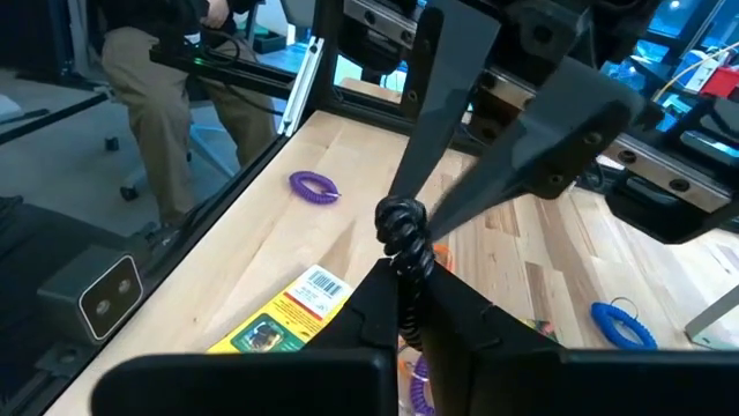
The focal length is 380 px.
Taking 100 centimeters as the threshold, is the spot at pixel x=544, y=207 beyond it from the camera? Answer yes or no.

No.

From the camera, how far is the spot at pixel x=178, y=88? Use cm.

Approximately 113.3 centimeters.

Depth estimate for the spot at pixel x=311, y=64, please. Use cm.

52.7 centimeters or so.

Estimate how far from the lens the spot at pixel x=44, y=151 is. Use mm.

About 1523 millimeters from the camera.

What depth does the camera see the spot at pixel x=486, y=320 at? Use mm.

Its depth is about 68 millimeters.

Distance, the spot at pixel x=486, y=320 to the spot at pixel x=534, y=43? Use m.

Estimated: 0.115 meters.

